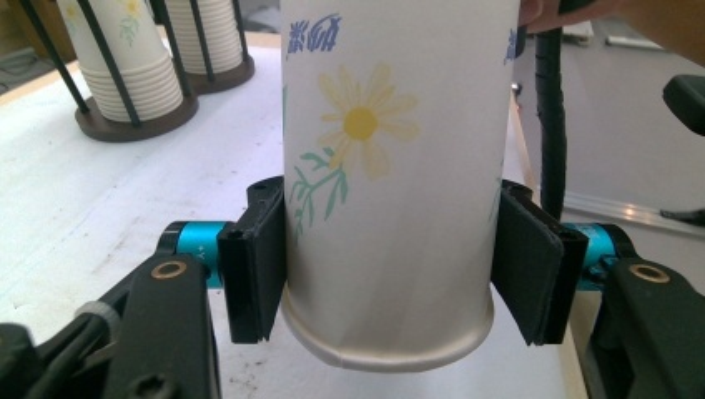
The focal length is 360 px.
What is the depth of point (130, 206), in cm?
25.6
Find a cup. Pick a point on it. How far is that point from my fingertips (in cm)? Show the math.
Where the fingertips would meet: pixel (385, 219), depth ≈ 11.2 cm
Cup: pixel (391, 167), depth ≈ 7.3 cm
Forward = object depth - fingertip depth = 7.3 - 11.2 = -3.9 cm
Right of the fingertips ≈ -0.3 cm
Down from the fingertips ≈ -1.3 cm
Straight-line distance = √(forward² + right² + down²) = √((-3.9)² + (-0.3)² + (-1.3)²) = 4.1 cm
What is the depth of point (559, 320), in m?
0.074
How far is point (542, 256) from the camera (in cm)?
7.4
